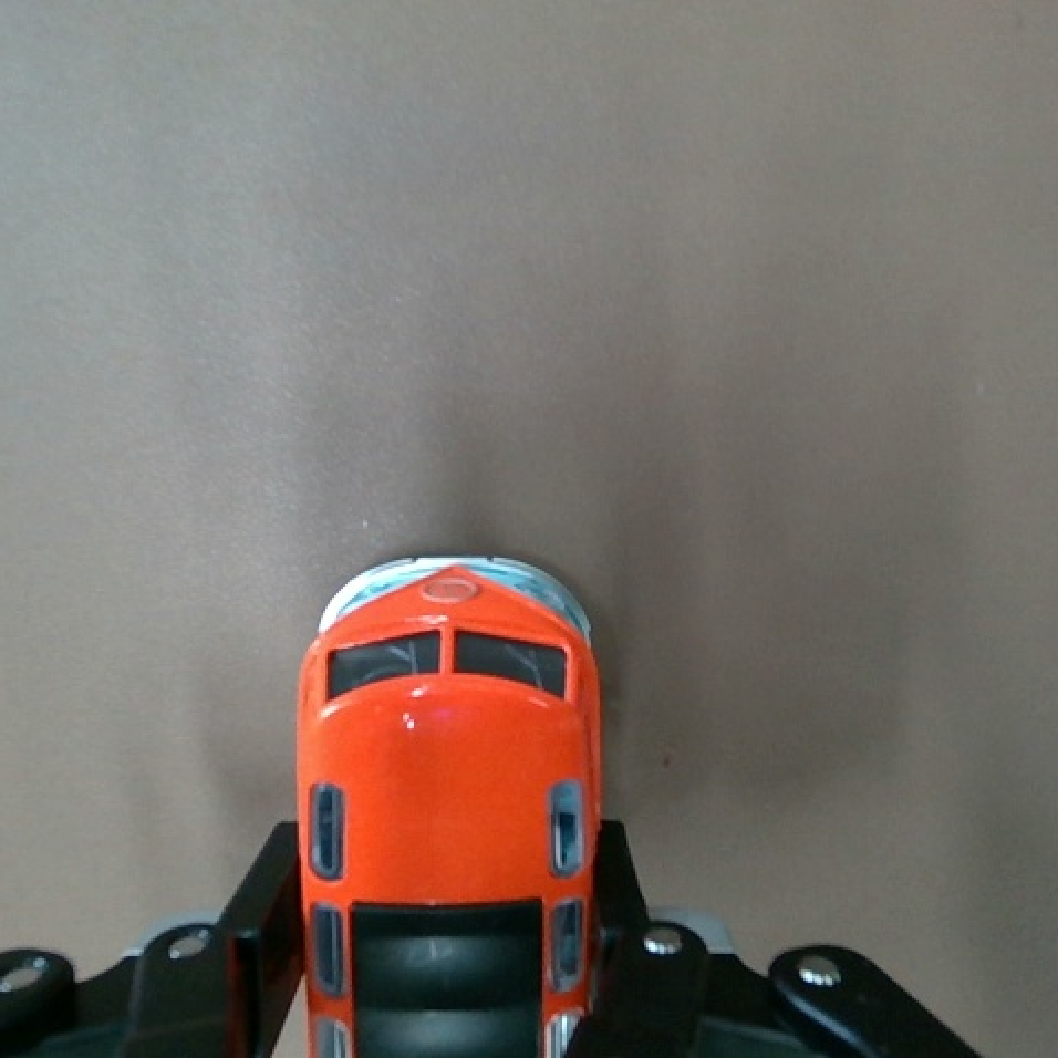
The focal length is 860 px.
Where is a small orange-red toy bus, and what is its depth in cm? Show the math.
Location: (445, 698)
Opposite edges: (299, 810), (600, 810)
Size in the image = 600 - 299 = 301 px
True size ≈ 4.4 cm
Depth = focal length · true size / size in the image = 860 · 4.4 / 301 = 12.6 cm
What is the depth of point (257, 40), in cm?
16.0
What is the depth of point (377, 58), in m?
0.160
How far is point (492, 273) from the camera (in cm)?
16.5
